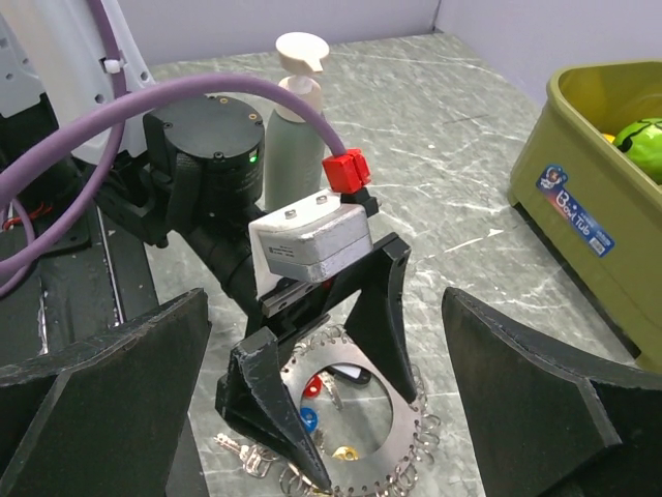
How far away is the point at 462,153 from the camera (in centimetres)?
63.3

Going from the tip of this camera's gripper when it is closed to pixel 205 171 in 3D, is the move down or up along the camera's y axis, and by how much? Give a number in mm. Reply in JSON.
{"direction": "up", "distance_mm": 59}

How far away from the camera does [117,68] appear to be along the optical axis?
0.748ft

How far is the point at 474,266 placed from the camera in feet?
1.64

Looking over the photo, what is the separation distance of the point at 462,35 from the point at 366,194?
823mm

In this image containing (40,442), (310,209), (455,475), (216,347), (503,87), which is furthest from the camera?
(503,87)

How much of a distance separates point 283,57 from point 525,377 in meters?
0.34

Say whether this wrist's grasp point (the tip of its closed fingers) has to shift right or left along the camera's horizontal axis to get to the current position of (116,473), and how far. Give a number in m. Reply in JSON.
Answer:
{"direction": "left", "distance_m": 0.044}

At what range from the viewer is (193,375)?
0.439 feet

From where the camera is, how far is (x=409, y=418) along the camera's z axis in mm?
378

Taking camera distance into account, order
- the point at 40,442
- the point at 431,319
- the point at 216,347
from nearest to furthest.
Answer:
the point at 40,442
the point at 216,347
the point at 431,319

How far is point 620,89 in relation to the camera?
1.804ft

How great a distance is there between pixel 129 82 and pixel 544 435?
271mm

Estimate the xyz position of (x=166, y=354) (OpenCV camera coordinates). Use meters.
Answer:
(-0.048, 0.030, 0.113)

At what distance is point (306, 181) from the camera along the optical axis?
1.475 ft

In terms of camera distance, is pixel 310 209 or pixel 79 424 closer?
pixel 79 424

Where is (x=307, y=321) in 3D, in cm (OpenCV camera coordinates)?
(-2.1, 5.0, 27.3)

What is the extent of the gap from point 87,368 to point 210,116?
18.3 centimetres

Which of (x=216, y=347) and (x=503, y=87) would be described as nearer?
(x=216, y=347)

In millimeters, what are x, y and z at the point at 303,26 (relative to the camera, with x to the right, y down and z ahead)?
(-67, -424, 778)

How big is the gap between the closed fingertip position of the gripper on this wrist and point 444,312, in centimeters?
4.4

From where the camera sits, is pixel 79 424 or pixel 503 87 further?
pixel 503 87

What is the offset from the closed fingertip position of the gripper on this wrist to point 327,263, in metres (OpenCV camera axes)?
(0.000, -0.011, 0.037)

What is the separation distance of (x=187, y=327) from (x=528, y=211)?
513mm

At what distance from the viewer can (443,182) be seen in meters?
0.59

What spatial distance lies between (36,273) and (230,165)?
326 millimetres

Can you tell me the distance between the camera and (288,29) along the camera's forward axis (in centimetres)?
76.7
